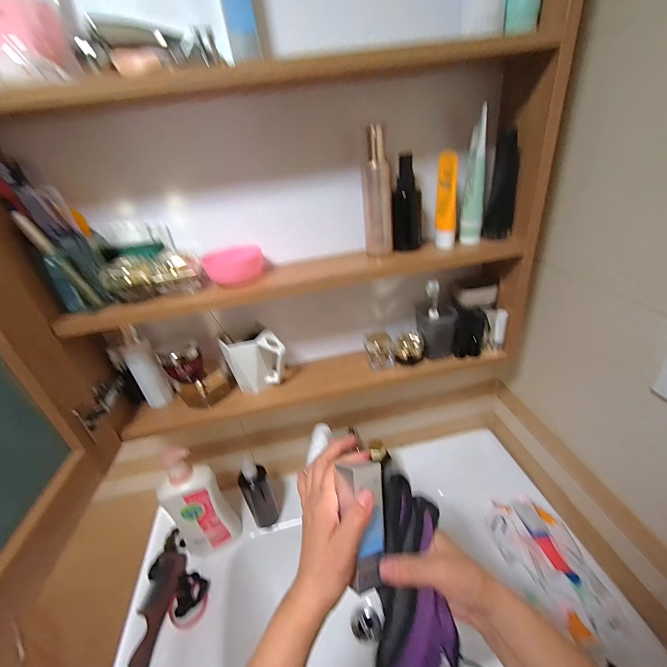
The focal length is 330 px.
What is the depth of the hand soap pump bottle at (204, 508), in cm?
63.5
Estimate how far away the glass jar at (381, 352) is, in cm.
60.2
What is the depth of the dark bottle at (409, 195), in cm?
48.8
